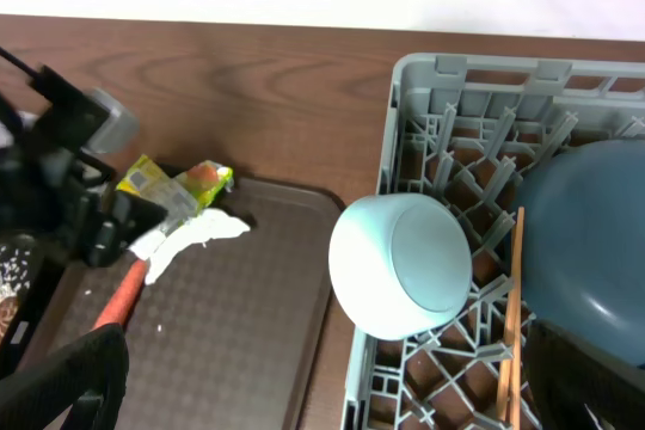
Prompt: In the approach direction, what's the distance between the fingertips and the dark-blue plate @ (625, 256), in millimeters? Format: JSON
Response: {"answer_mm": 180}

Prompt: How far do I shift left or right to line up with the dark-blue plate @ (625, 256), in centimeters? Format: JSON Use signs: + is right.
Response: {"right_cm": 22.4}

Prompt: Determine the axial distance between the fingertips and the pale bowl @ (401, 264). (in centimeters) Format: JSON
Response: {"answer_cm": 15.6}

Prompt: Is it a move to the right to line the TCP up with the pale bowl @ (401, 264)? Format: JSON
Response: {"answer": true}

